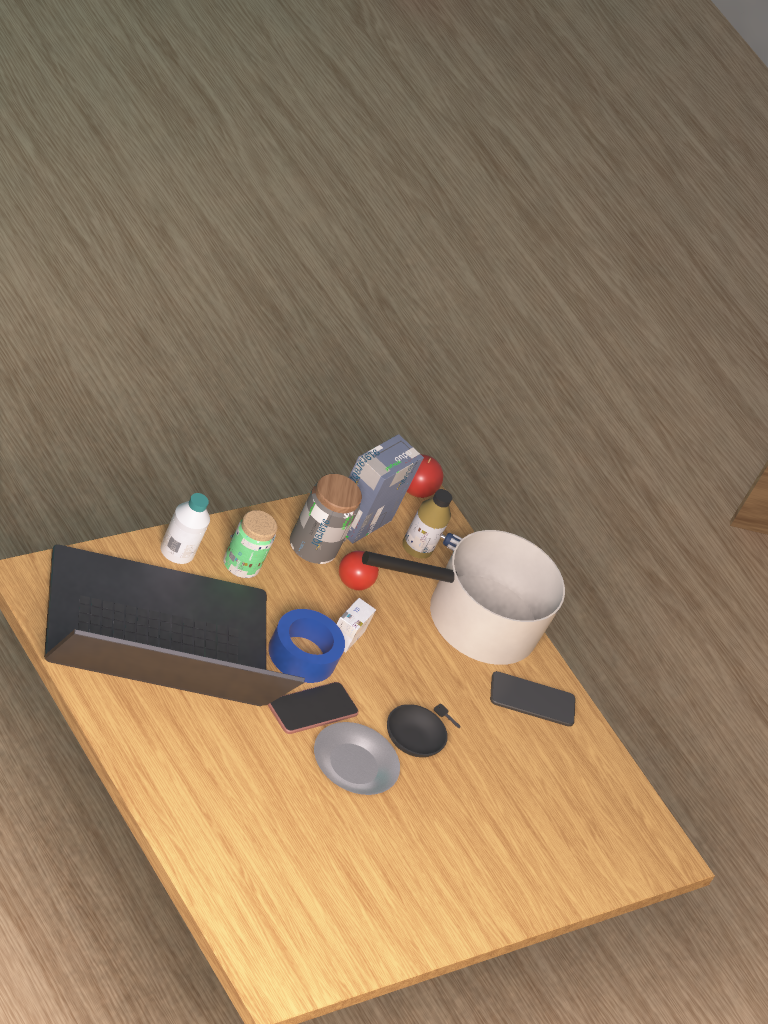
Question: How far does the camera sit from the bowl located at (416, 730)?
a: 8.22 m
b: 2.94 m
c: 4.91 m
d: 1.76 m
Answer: c

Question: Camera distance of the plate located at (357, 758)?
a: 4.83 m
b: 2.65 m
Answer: a

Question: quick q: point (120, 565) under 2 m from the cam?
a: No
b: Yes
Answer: a

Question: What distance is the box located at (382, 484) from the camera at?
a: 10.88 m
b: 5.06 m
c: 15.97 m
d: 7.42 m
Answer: b

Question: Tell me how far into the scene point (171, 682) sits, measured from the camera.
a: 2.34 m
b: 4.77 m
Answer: b

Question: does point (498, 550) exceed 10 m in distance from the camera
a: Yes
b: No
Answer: b

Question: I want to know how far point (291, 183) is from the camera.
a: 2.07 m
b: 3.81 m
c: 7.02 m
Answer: c

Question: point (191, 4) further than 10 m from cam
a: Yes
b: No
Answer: b

